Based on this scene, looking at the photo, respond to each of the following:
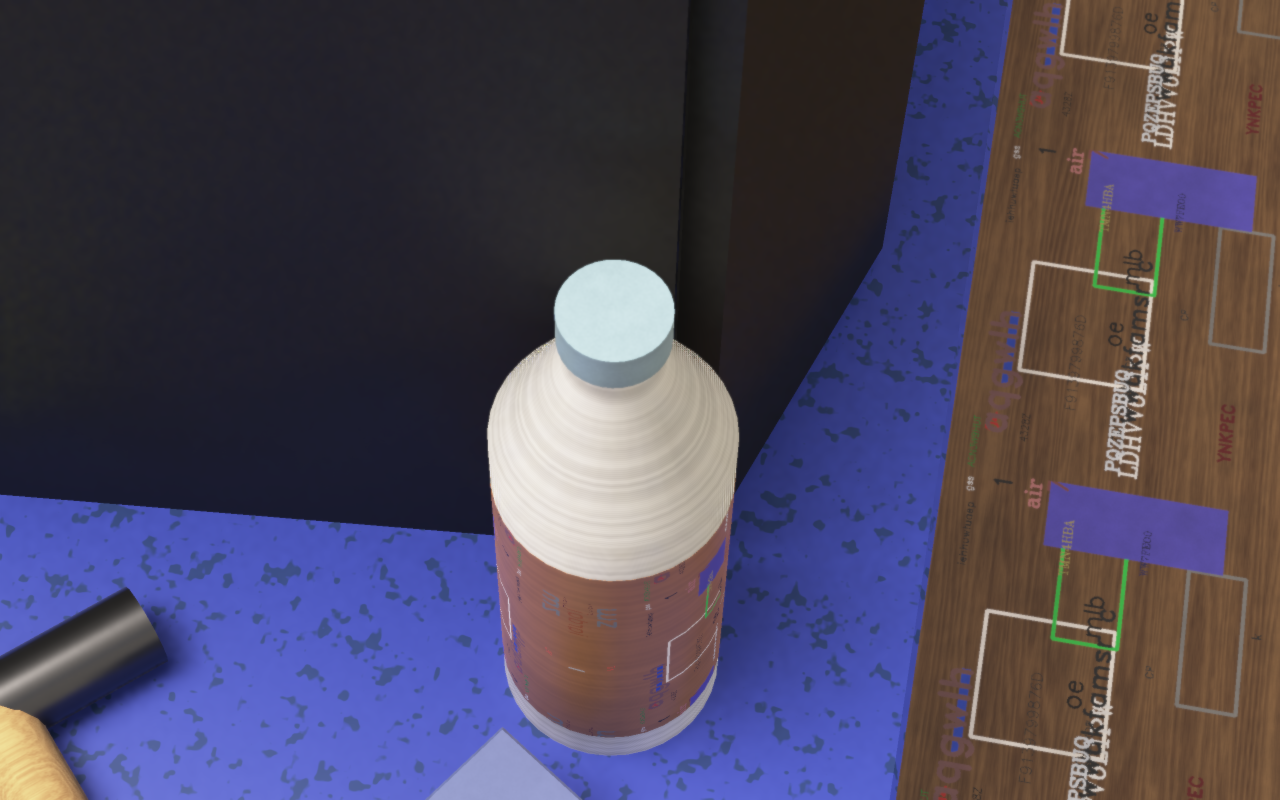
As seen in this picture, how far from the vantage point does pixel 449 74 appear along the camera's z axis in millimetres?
643

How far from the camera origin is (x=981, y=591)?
5.542 feet

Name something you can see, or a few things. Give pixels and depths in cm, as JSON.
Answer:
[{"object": "bottle", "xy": [612, 517], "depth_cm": 69.0}]

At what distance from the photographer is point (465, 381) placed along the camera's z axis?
77.4 cm

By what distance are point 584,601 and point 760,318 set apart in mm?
109

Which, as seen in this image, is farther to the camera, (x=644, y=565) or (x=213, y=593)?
(x=213, y=593)

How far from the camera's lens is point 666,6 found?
0.613 m

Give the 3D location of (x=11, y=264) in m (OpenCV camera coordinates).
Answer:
(-0.176, -0.038, 0.738)

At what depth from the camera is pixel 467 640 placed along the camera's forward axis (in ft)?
2.760

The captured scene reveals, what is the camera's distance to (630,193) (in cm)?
68.1

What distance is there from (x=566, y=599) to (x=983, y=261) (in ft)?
3.692

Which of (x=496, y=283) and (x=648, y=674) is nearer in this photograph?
(x=496, y=283)

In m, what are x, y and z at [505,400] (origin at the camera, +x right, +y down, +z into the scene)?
(-0.036, 0.000, 0.706)

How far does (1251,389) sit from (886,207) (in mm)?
940

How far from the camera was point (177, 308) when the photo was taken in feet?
2.465

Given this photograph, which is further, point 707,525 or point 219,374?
point 219,374

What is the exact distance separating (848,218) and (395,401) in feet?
0.520

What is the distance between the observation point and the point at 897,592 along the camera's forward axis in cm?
85.2
